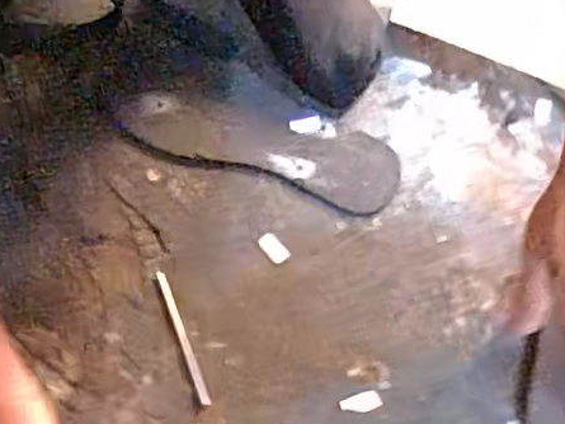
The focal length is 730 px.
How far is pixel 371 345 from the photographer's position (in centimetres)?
55.1

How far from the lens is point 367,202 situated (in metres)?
0.60

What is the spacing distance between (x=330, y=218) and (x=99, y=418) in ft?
0.76

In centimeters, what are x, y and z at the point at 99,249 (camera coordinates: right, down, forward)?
(-14.1, 2.9, 55.8)

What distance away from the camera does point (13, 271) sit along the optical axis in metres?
0.53

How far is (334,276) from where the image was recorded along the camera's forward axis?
570 millimetres

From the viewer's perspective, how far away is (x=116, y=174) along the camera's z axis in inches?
22.94

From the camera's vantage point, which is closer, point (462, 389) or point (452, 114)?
point (462, 389)

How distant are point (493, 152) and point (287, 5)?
0.21 meters

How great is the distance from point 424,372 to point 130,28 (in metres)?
0.36

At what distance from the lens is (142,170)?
58.9 cm

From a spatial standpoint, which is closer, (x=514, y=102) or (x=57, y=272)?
(x=57, y=272)

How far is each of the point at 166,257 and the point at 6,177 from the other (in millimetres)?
136

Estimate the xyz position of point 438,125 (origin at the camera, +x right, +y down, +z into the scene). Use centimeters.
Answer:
(13.3, -7.4, 63.1)

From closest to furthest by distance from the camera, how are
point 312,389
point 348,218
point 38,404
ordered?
point 38,404 < point 312,389 < point 348,218

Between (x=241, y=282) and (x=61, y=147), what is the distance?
17.9cm

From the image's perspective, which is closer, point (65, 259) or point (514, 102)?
point (65, 259)

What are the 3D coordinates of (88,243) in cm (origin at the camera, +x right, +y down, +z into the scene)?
(-15.0, 2.4, 55.8)

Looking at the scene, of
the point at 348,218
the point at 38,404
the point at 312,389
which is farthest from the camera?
the point at 348,218

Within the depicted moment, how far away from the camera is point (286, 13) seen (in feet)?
1.98

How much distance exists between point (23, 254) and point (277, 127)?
22.6 centimetres

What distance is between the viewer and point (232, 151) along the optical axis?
60.6cm

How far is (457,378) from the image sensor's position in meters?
0.54
